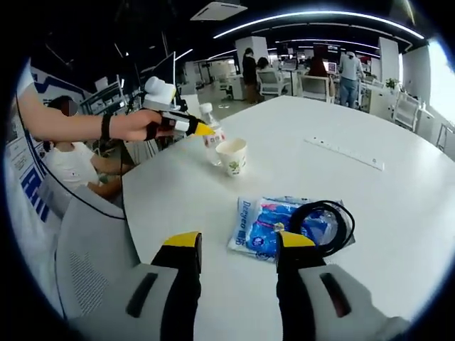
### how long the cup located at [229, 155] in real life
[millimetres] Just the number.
89

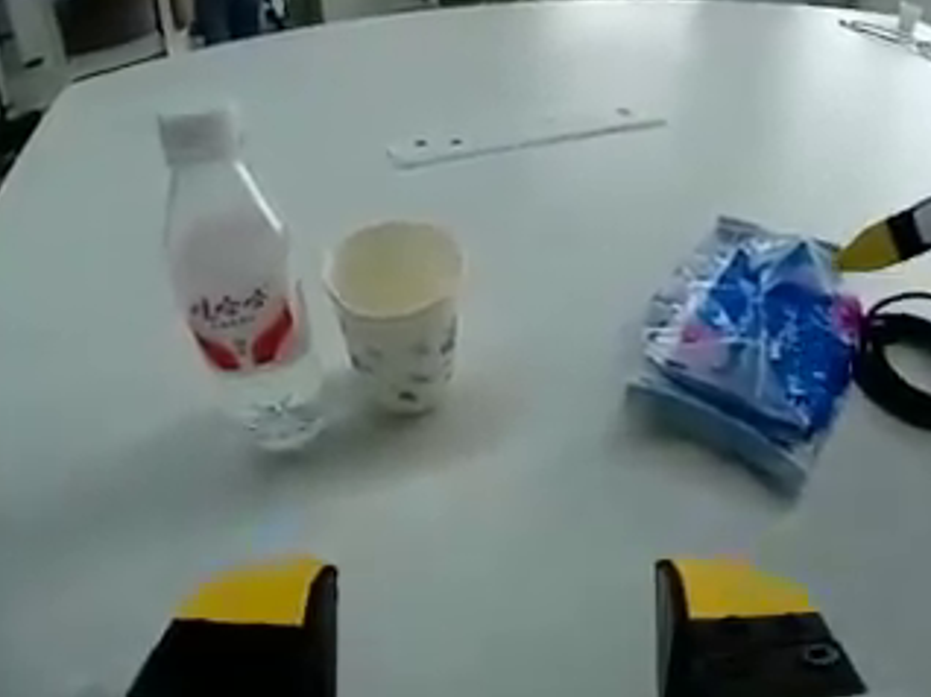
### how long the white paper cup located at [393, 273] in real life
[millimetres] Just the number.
94

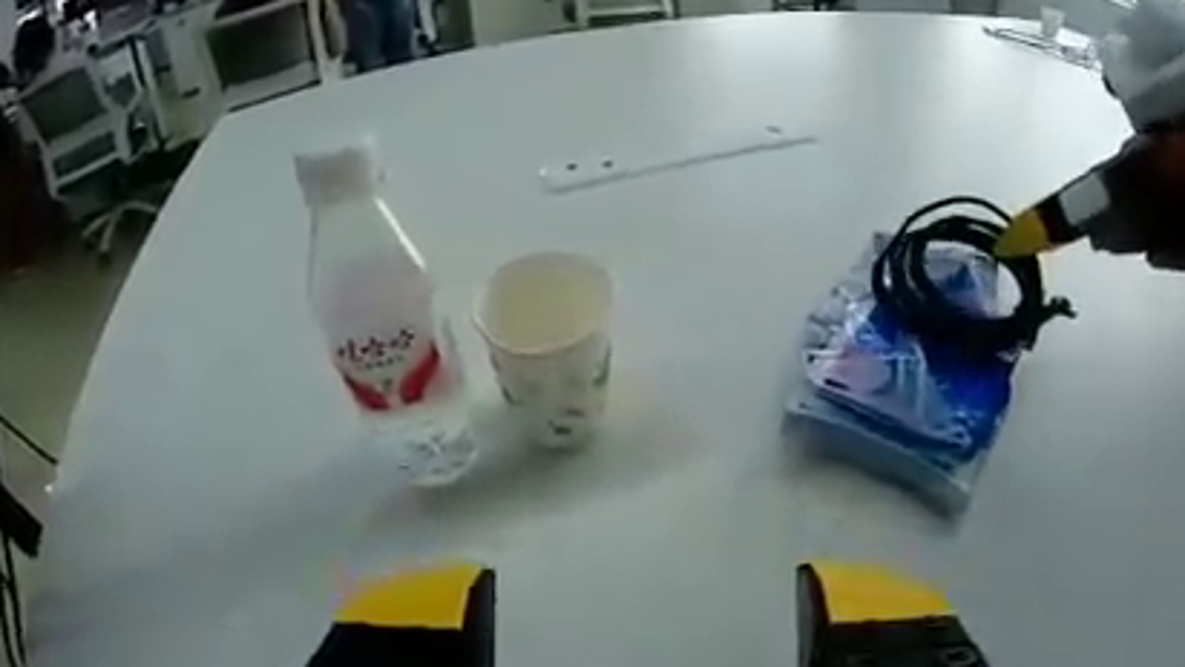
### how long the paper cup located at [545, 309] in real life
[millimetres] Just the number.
96

